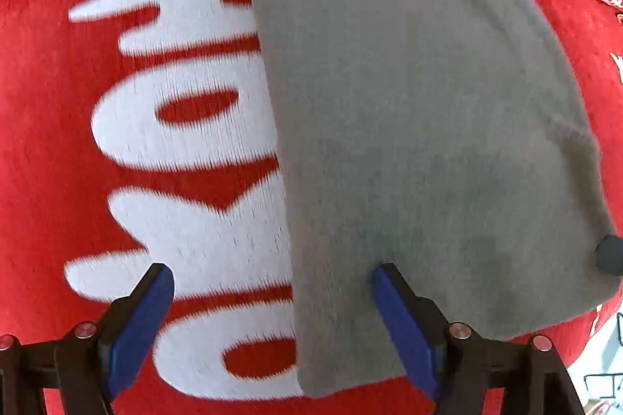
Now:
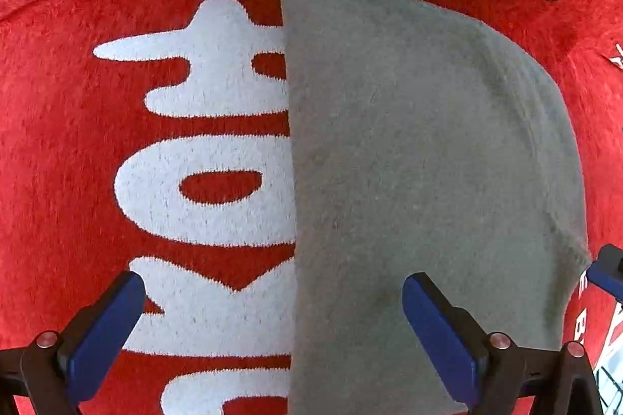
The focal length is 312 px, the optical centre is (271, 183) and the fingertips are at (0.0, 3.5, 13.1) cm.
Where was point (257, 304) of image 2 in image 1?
[248, 226]
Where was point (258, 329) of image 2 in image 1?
[252, 255]
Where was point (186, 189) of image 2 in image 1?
[163, 116]
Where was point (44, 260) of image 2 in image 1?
[26, 220]
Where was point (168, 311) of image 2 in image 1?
[152, 246]
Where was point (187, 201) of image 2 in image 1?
[164, 128]
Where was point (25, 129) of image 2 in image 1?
[5, 100]
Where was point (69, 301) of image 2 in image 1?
[50, 259]
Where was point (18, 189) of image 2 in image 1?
[0, 156]
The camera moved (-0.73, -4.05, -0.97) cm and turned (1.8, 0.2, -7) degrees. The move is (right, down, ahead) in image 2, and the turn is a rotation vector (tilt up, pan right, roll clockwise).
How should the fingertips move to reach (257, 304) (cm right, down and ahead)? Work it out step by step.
Match in image 1: (248, 226)
Lens distortion: too large to triangulate
Estimated depth ≈ 15.6 cm
Right of the camera ≈ -0.7 cm
Down from the camera ≈ 6.4 cm
Offset = (right, down, depth) - fingertips = (-0.7, 6.4, 15.6) - (0.0, 3.5, 13.1) = (-0.7, 2.9, 2.5) cm
Between the fingers? no
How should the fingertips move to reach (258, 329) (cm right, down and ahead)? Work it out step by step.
Match in image 1: (252, 255)
Lens distortion: too large to triangulate
Estimated depth ≈ 15.4 cm
Right of the camera ≈ -0.7 cm
Down from the camera ≈ 7.8 cm
Offset = (right, down, depth) - fingertips = (-0.7, 7.8, 15.4) - (0.0, 3.5, 13.1) = (-0.7, 4.3, 2.3) cm
Between the fingers? no
